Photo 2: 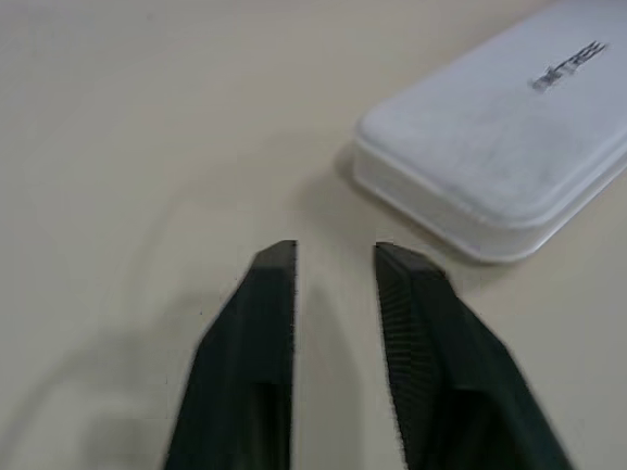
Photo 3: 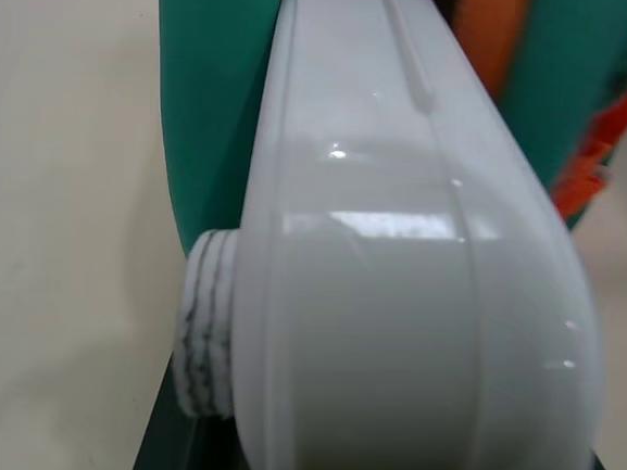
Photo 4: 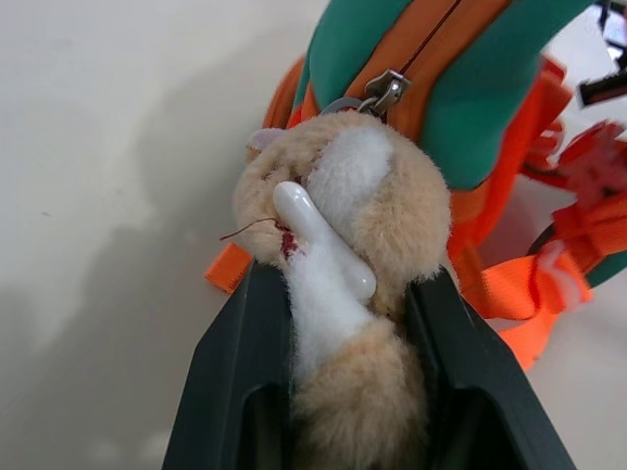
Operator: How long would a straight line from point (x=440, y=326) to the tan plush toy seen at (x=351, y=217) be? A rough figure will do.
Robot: 0.02 metres
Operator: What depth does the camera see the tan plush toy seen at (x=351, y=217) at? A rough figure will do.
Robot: 0.07 metres
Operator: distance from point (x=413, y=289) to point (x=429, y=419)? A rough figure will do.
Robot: 0.02 metres
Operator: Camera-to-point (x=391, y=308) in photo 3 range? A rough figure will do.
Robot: 0.06 metres
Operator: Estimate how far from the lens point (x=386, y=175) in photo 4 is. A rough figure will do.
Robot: 0.08 metres
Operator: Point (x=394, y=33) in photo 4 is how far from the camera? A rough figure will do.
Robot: 0.09 metres
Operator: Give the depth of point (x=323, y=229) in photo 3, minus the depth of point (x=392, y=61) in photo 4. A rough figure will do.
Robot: -0.03 metres
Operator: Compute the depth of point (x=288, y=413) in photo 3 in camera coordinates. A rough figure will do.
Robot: 0.06 metres
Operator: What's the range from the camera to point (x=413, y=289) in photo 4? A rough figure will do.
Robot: 0.07 metres
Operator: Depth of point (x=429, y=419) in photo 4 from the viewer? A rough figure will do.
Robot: 0.06 metres
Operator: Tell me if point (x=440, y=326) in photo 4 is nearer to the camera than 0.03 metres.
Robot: no
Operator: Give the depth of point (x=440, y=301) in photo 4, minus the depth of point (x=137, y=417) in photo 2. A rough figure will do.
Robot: -0.06 metres
